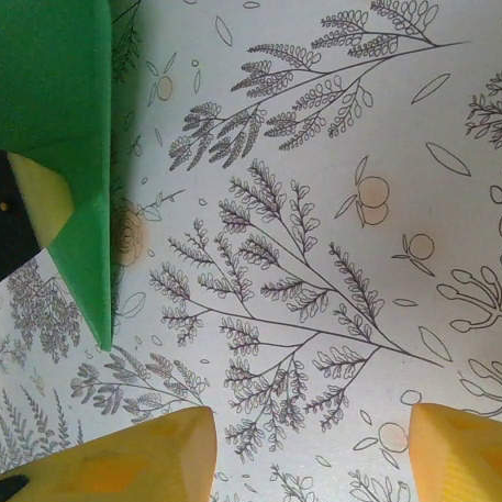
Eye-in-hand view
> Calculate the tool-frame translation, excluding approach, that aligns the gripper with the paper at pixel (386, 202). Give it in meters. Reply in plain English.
The in-plane displacement from the gripper axis to the paper at pixel (386, 202) amounts to 0.021 m right and 0.037 m up.
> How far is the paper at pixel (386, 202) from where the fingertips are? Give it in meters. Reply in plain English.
The separation between the fingertips and the paper at pixel (386, 202) measures 0.061 m.
